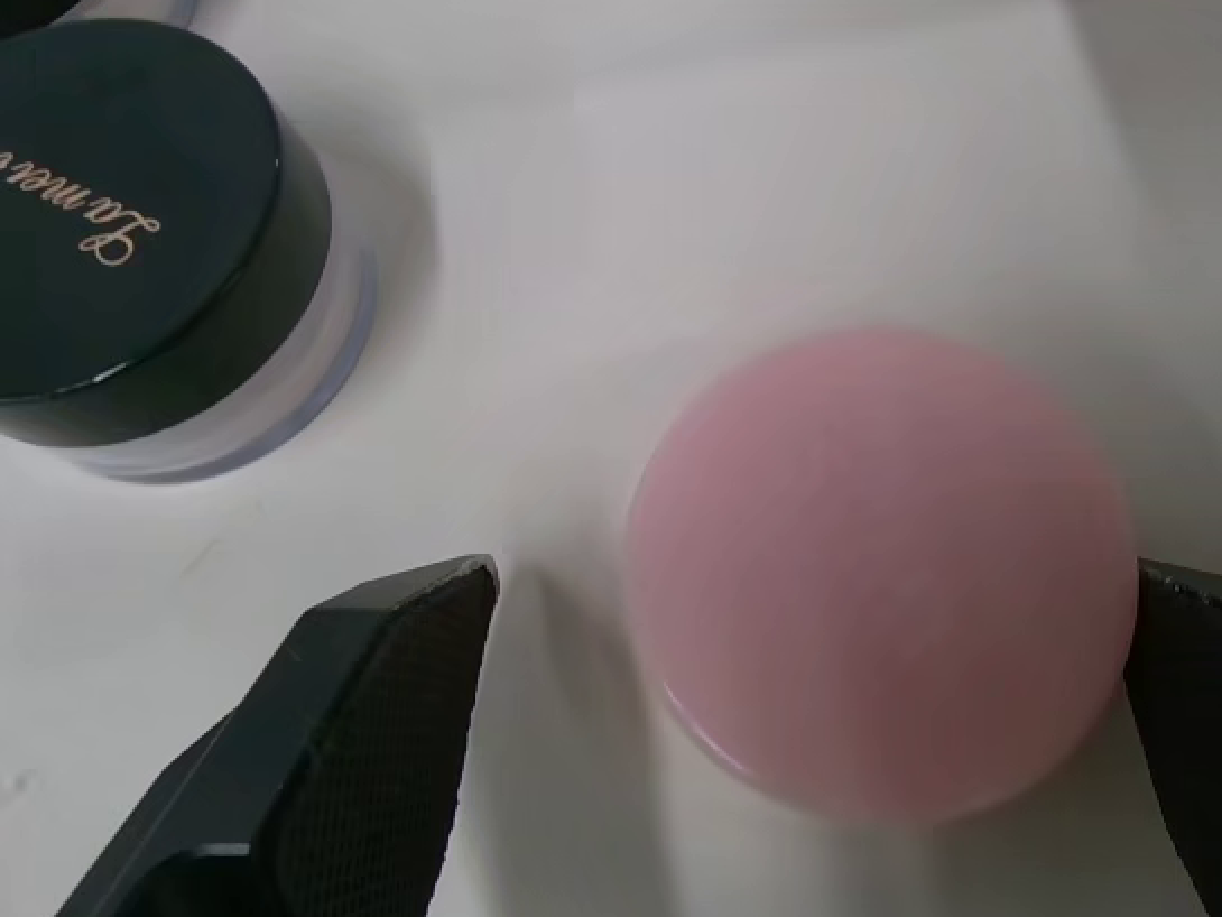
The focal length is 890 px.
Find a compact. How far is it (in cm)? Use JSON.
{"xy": [187, 276], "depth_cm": 9.8}
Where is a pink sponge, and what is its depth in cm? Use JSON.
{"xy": [884, 557], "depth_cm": 8.8}
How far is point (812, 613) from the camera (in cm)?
8.7
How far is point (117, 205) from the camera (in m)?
0.101
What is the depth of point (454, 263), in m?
0.140
